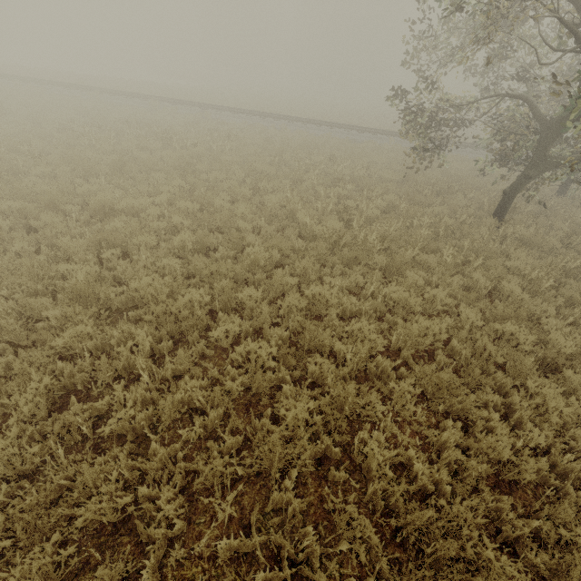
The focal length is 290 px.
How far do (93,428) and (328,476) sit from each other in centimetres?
312

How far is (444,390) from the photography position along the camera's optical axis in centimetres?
447

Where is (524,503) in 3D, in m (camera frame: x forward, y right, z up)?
(3.70, 2.98, -2.71)

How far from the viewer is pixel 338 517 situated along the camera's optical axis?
3303 millimetres

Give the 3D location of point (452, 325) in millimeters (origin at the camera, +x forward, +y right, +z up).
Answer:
(5742, 3203, -691)

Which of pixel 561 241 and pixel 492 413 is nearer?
pixel 492 413

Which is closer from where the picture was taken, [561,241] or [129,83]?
[561,241]

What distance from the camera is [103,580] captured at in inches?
105

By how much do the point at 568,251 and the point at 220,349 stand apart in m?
12.0

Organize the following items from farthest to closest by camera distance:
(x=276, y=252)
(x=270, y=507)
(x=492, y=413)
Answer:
1. (x=276, y=252)
2. (x=492, y=413)
3. (x=270, y=507)

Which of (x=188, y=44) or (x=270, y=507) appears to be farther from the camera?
(x=188, y=44)

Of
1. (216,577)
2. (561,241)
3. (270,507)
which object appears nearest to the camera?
(216,577)

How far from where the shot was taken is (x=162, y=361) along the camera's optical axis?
4758 millimetres

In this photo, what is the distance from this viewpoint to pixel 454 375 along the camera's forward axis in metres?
4.91

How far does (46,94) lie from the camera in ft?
69.1

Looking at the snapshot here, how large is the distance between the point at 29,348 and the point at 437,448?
6453mm

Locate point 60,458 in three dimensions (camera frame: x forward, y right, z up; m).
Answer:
(3.52, -2.79, -2.04)

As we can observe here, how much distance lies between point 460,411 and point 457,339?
1.57 metres

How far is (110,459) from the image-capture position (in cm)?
323

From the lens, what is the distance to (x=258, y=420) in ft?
12.7

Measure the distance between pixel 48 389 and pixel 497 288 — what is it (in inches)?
367
